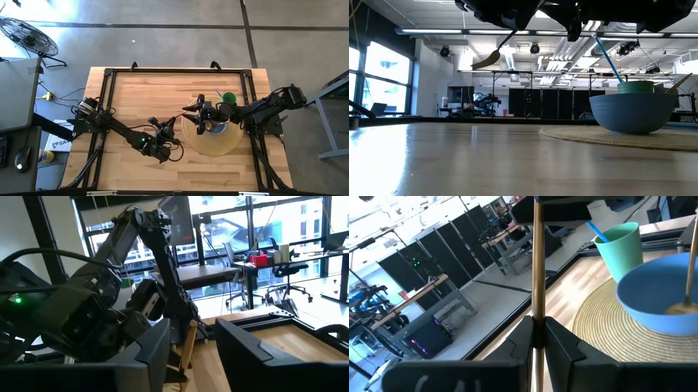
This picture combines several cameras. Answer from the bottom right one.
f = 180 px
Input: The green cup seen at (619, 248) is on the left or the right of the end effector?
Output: right
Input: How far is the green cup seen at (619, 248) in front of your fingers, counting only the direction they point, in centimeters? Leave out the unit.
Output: 26.0
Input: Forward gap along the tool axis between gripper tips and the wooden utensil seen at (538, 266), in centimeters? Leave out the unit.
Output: 0.8
